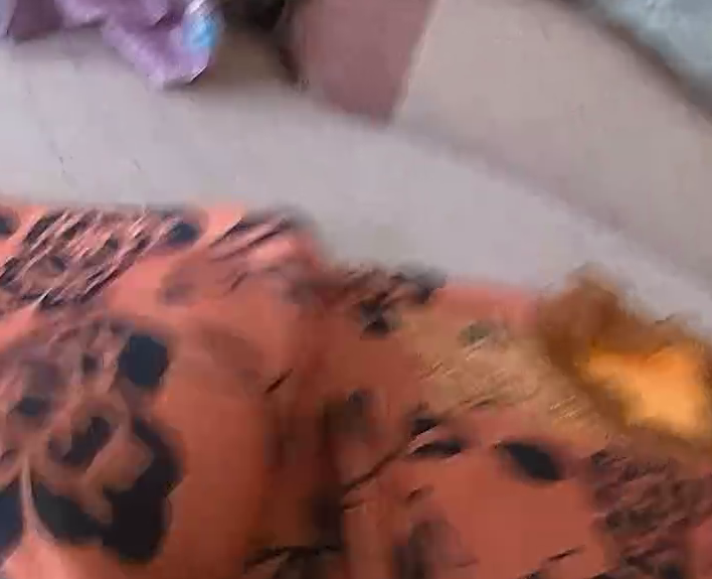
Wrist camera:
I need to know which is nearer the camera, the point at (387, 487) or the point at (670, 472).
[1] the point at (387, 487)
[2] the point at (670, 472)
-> [1]
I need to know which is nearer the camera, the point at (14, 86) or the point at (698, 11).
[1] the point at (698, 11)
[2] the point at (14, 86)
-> [2]
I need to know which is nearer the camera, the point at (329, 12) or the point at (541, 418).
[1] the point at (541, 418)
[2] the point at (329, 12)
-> [1]
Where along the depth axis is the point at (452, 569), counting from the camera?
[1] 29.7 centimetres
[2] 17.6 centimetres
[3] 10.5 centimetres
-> [2]
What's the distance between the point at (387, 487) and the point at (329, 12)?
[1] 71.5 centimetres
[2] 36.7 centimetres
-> [2]
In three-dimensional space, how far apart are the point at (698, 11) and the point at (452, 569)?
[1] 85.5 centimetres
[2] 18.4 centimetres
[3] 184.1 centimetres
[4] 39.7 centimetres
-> [4]
